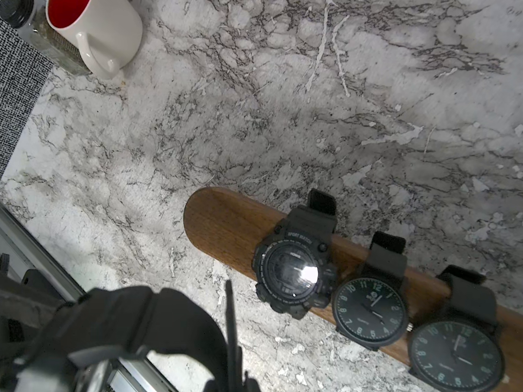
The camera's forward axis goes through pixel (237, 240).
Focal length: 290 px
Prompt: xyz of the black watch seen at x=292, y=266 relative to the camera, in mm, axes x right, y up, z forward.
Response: [38, -20, 181]

